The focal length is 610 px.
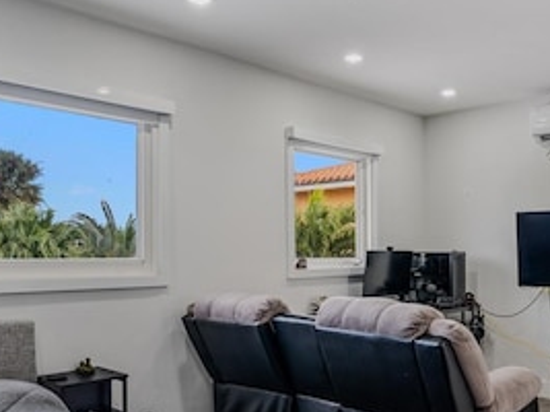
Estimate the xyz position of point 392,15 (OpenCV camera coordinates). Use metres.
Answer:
(0.70, -1.10, 3.63)

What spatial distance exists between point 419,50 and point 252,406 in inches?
103

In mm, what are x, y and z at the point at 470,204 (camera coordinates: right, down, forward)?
(1910, -4, 5783)

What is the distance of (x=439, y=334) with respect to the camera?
2.61m

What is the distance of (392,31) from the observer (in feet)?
12.8

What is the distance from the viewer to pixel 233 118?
14.8 feet

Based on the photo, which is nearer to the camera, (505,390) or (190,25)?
(505,390)

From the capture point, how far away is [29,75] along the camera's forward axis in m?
3.51

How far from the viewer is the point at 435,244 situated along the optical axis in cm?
605

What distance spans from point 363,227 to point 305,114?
1250 mm

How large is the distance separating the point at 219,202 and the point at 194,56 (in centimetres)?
100

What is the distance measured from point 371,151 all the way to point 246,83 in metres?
1.48

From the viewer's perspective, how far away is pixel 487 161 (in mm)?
5684

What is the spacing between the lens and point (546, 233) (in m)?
4.98

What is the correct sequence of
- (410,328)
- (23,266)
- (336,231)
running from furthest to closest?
(336,231) → (23,266) → (410,328)

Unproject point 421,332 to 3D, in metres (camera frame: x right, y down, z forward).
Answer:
(0.67, 0.58, 2.69)

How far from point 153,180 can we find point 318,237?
5.82ft

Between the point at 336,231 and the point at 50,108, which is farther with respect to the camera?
the point at 336,231

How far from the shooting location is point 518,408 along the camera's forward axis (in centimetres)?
284

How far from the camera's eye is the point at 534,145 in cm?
535

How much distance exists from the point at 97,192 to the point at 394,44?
214 cm

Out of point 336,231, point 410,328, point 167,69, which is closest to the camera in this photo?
point 410,328

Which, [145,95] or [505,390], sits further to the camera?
[145,95]
